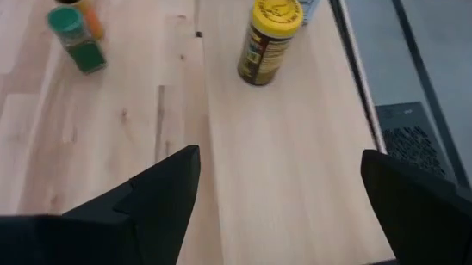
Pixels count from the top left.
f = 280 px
The overall length of the green-lidded jar @ (64,18) works out to 4.4 inches.
The width of the green-lidded jar @ (64,18) is 1.6 inches.
Checking the yellow-lid jar @ (276,11) against the green-lidded jar @ (64,18), the one with less depth is the yellow-lid jar.
